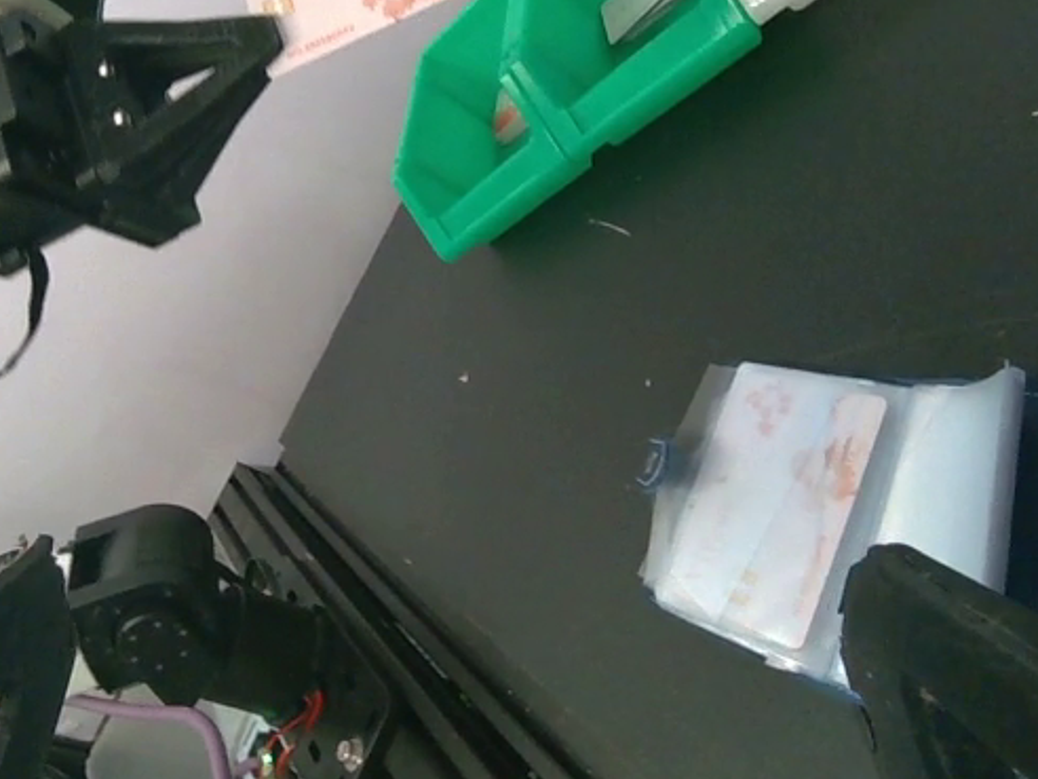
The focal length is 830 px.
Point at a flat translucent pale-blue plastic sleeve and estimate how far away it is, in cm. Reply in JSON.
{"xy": [948, 452], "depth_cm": 23.1}
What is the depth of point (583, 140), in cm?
45.8
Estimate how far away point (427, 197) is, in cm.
54.8
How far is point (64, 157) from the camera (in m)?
0.29
